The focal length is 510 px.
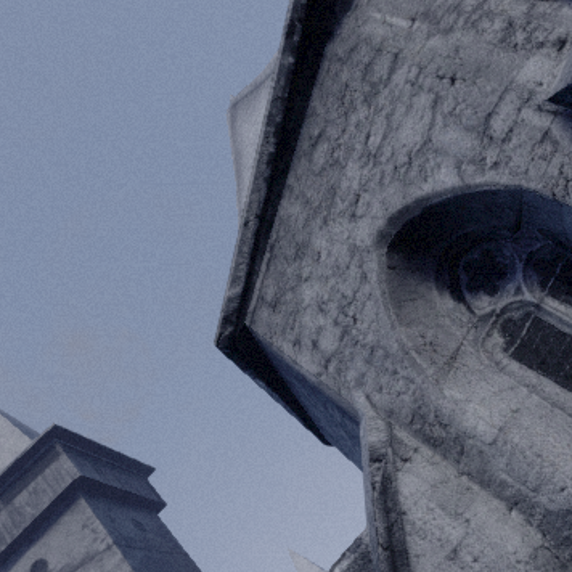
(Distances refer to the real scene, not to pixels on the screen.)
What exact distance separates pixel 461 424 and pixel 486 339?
2.14ft

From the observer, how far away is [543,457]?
2705mm

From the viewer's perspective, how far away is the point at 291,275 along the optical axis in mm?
4097

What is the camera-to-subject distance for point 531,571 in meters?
2.59

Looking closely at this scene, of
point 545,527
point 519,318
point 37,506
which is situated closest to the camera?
point 545,527

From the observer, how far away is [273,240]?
423 cm

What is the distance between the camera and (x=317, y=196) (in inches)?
153

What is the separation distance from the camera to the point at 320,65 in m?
3.85

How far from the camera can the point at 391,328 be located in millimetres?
3414

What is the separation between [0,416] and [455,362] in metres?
17.1

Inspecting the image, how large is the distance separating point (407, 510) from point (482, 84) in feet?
8.38

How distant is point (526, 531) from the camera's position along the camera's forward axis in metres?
2.77

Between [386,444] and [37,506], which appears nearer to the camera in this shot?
[386,444]

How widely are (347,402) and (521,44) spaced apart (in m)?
2.53

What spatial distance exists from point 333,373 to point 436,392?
2.92ft

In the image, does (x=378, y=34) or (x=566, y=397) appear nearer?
(x=566, y=397)

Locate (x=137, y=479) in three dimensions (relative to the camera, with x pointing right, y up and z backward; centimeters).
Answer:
(-443, -599, -1587)

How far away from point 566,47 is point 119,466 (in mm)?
16005

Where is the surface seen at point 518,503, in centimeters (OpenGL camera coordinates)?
(141, -132, -281)

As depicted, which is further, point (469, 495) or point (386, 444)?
point (386, 444)

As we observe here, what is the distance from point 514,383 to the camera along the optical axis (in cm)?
309

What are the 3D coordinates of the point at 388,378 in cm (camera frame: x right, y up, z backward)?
(72, -65, -346)

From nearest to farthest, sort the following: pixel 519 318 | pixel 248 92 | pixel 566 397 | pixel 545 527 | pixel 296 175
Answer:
pixel 545 527 → pixel 566 397 → pixel 519 318 → pixel 296 175 → pixel 248 92
